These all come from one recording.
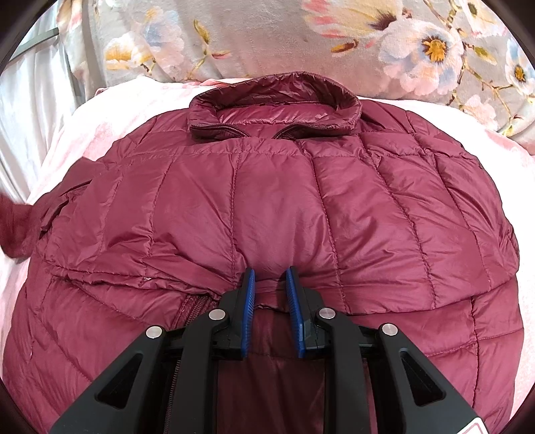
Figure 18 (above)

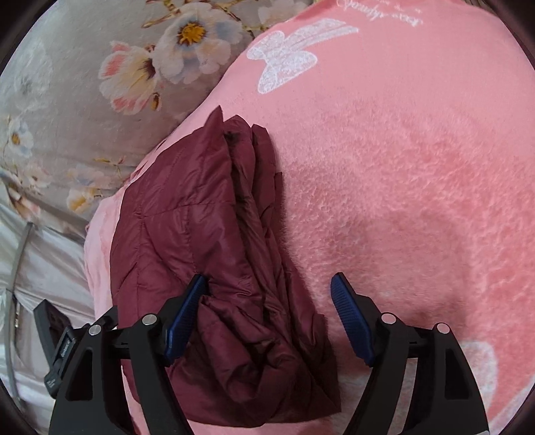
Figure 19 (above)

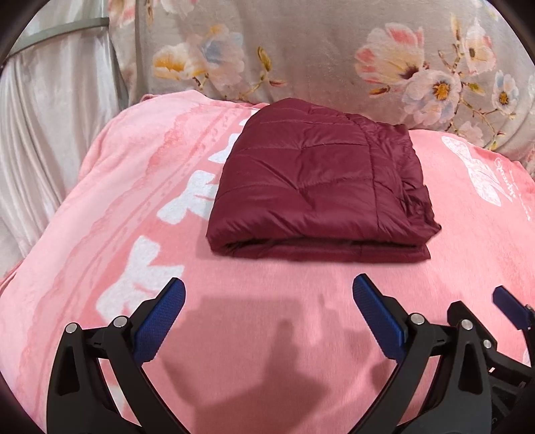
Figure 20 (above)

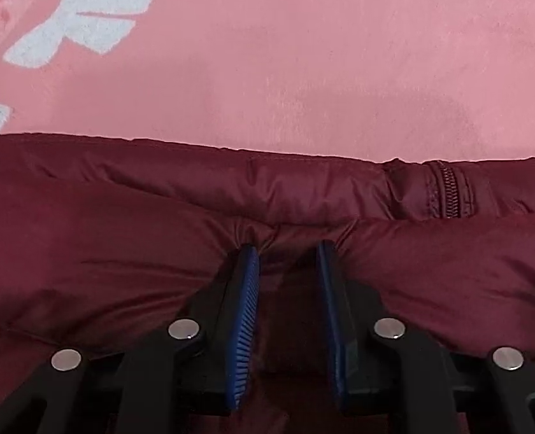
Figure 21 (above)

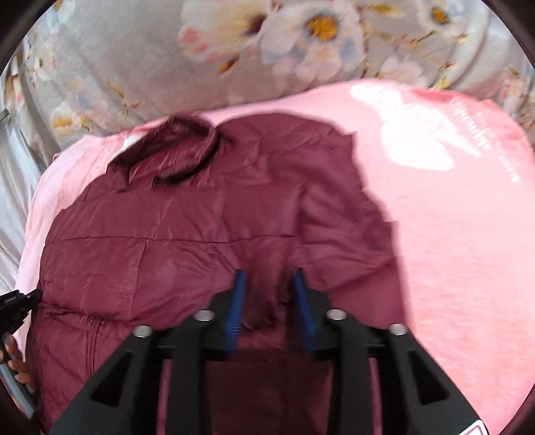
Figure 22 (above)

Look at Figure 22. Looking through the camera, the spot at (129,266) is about 136mm away.
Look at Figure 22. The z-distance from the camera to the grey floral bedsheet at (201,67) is 304mm.
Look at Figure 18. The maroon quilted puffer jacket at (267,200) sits 149mm from the camera.
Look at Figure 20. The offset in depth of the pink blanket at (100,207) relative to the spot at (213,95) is -242mm.
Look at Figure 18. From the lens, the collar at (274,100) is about 262mm away.
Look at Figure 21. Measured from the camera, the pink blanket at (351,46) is 219mm away.
